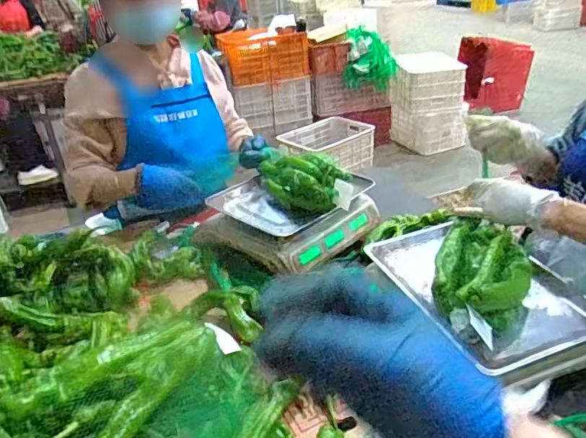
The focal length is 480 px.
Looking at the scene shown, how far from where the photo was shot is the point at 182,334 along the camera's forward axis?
68.9cm

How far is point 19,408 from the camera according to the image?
541mm

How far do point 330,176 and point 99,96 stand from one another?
586 mm

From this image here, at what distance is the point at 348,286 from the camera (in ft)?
0.879

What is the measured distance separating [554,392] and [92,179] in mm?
1021

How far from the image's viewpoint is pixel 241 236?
1001 millimetres

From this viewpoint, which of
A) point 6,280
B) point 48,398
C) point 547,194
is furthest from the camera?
point 6,280

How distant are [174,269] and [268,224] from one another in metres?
0.224

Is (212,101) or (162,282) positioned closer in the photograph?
(162,282)

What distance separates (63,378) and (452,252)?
58.0cm

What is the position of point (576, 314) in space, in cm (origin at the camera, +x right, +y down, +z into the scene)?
(42.7, 14.4, 72.8)

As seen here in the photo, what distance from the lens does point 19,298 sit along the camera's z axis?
2.957 ft

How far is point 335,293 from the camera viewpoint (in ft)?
0.869

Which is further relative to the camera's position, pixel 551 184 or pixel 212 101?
pixel 212 101

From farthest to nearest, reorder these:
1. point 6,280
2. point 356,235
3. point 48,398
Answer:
point 356,235, point 6,280, point 48,398

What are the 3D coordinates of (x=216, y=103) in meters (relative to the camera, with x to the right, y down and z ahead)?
(-0.206, -0.313, 1.308)

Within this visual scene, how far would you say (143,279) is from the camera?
997 mm

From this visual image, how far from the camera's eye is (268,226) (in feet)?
3.224

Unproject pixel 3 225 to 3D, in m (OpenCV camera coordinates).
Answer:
(-1.486, 0.031, 2.485)

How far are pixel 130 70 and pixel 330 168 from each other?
21.43 inches

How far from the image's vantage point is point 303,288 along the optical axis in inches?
10.39

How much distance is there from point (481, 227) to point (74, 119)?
0.911 meters

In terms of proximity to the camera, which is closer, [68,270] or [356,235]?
[68,270]
